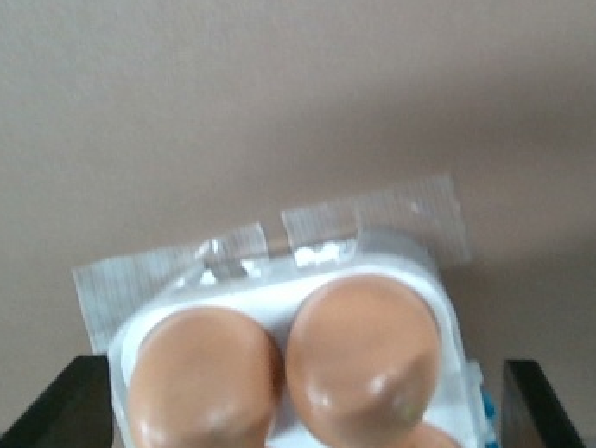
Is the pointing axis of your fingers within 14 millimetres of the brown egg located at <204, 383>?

no

